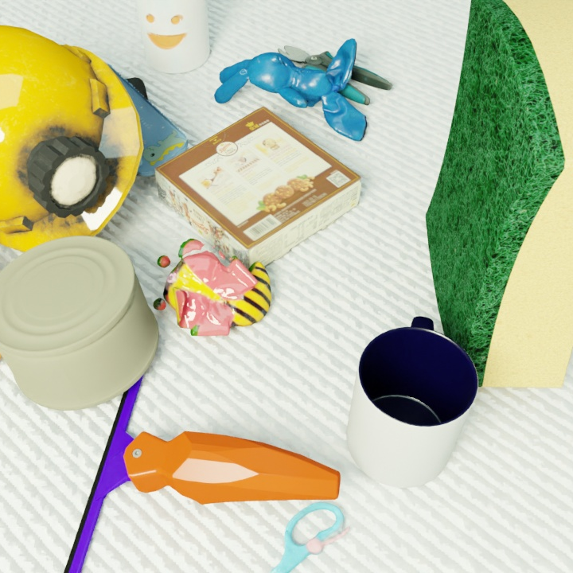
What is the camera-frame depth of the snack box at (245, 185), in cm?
71.2
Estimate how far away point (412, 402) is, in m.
0.49
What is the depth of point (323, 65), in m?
0.83
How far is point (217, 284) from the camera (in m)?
0.61
